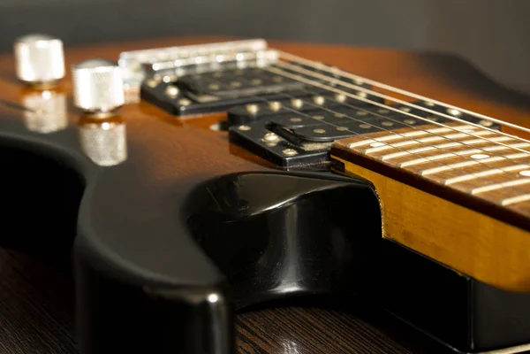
To pick up the chrome knob at <97, 86>, how wide is it across? Reply in plain English.

Just about 2.1 centimetres.

Where along the depth axis is the chrome knob at <97, 86>, counting from the camera? Reply in plain English.

Depth: 45.7 centimetres.

